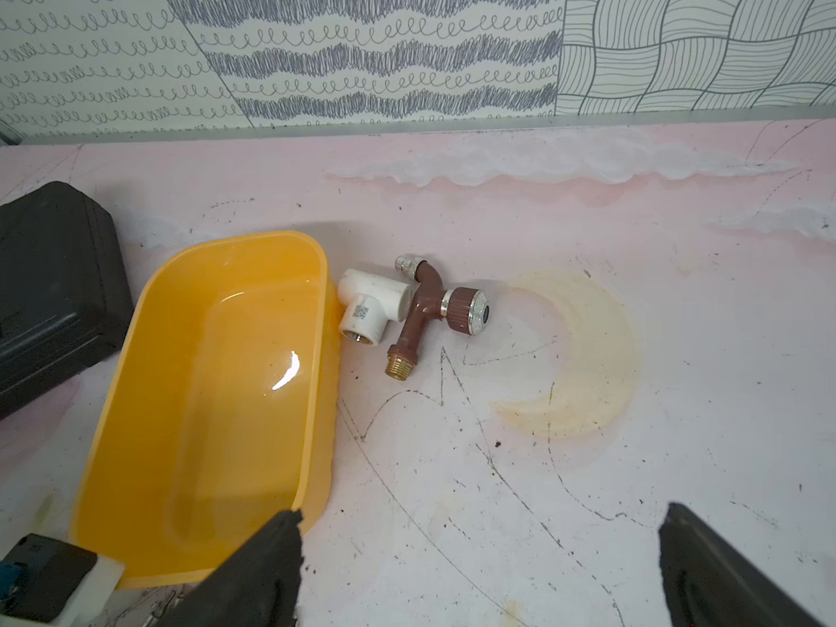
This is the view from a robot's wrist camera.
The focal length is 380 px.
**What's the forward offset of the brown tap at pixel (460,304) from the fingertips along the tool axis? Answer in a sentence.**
Depth-wise, along the approach, the brown tap at pixel (460,304) lies in front of the fingers by 9.1 in.

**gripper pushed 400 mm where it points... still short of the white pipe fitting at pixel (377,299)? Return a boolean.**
False

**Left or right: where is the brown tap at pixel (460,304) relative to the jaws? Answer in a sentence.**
To bring the tool in line with the brown tap at pixel (460,304), nudge it left.

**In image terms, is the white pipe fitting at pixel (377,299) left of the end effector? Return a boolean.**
True

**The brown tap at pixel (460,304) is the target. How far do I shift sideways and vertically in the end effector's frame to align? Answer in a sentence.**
The in-plane displacement from the gripper axis to the brown tap at pixel (460,304) amounts to 0.6 in to the left and 2.1 in down.

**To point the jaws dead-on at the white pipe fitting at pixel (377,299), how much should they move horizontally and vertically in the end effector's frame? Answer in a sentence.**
The in-plane displacement from the gripper axis to the white pipe fitting at pixel (377,299) amounts to 3.6 in to the left and 2.2 in down.

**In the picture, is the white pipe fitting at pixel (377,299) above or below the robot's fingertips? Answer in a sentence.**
In the picture, the white pipe fitting at pixel (377,299) is above the robot's fingertips.

